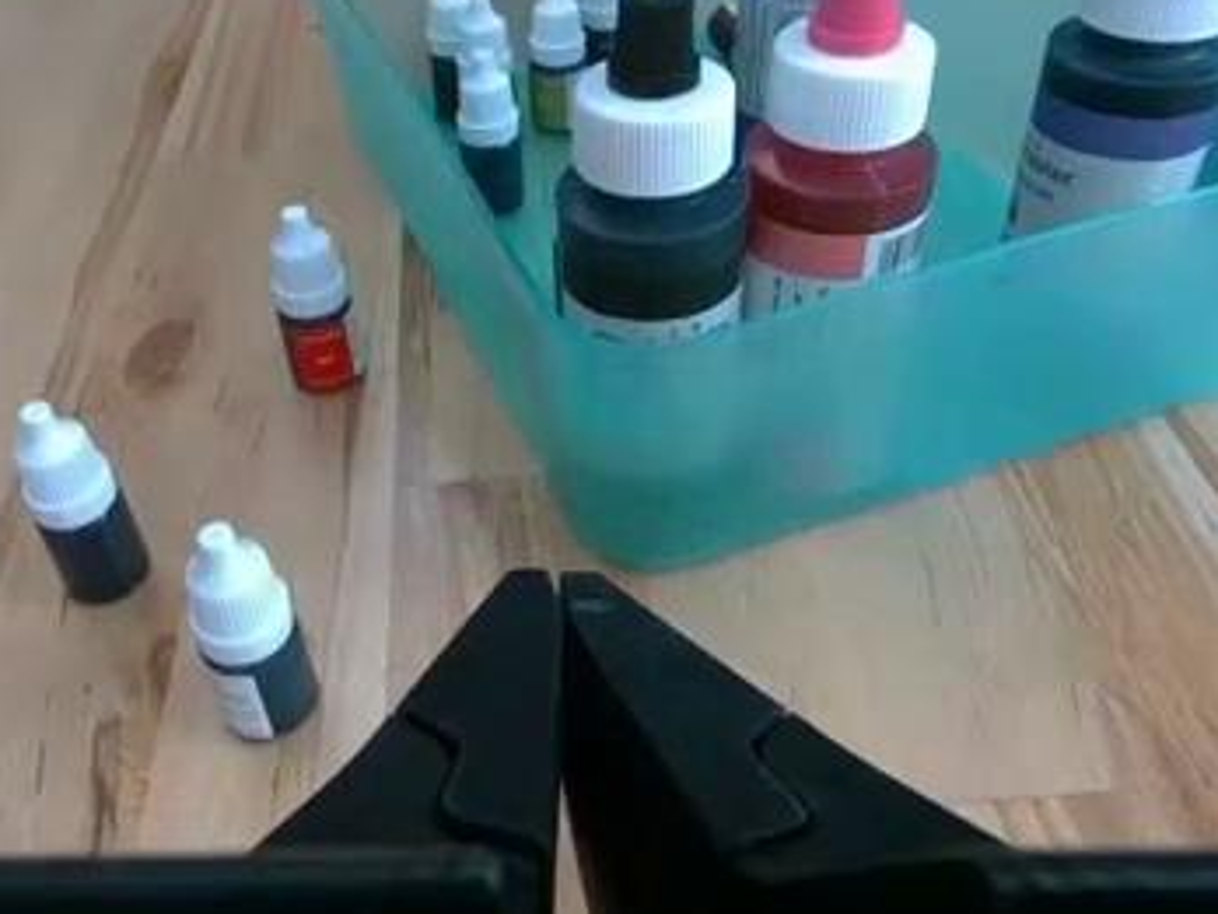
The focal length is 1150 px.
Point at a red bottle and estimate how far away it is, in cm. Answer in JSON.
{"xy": [838, 141], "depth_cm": 19.5}
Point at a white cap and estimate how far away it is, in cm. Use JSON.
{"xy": [239, 593], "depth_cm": 19.6}
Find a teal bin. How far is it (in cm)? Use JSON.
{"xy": [712, 439], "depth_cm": 20.7}
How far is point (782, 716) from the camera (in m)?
0.074
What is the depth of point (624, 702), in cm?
7.7
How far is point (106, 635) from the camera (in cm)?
24.0
